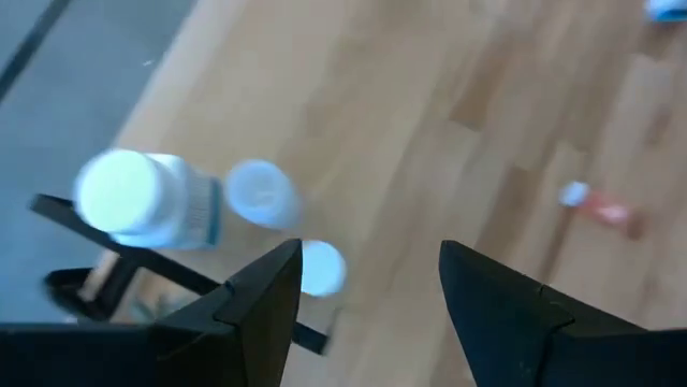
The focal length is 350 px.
So if the small white-capped bottle near (146, 198) were to go to where the pink bottle near (593, 203) is, what's that move in the camera's left/right, up/down and forward/back? No need to be exact. -> right 36 centimeters, down 1 centimeter, forward 22 centimeters
Would the robot find the pink bottle near (593, 203) too wide for its fingers, which open to 7 centimeters? Write 1 for yes and 0 for no. -> 0
Is the small white-capped bottle near (146, 198) less than 8 centimeters wide? Write 1 for yes and 0 for no. -> 1
